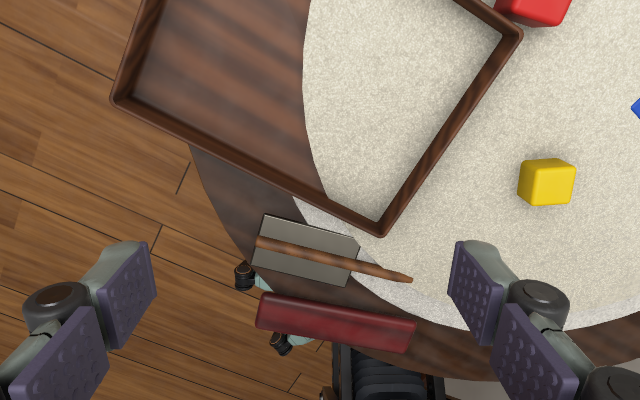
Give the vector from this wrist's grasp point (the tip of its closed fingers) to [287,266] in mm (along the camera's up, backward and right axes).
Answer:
(-61, -351, -36)

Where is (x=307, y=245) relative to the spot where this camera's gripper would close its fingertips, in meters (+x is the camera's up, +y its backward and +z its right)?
(-0.033, -0.342, -0.010)

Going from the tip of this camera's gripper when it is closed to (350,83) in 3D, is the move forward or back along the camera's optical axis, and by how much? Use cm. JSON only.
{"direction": "forward", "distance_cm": 26.3}

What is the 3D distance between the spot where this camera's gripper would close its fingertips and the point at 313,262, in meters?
0.35

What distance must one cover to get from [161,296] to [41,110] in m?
0.74

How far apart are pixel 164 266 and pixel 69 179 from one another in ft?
1.40

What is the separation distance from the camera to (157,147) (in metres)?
1.23

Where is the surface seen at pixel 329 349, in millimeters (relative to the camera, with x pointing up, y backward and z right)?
(-617, -1578, 39)

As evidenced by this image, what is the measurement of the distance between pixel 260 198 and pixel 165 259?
42.32 inches

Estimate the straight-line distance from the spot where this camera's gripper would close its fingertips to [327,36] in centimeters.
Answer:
30.9

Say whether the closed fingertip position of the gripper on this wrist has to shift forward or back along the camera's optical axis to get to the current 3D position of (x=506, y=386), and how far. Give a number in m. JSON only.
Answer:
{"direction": "back", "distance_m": 0.036}

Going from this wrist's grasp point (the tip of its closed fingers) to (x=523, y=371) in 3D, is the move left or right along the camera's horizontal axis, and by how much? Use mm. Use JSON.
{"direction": "right", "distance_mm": 56}

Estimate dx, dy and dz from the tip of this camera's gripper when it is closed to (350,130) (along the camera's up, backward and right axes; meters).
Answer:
(0.100, -0.283, 0.039)

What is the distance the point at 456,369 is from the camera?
22.74 inches

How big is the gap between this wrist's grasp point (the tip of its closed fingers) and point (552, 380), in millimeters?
80

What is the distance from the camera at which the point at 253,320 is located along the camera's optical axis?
151.0 centimetres

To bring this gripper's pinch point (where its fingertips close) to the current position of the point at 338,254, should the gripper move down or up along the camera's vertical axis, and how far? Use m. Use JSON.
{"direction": "down", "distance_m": 0.045}

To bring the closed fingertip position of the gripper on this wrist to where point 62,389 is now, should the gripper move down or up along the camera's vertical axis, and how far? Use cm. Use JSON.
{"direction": "down", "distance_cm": 1.9}

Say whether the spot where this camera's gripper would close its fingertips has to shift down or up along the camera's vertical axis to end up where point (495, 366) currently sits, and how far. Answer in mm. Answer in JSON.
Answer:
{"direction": "down", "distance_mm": 23}

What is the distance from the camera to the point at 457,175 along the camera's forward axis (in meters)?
0.44
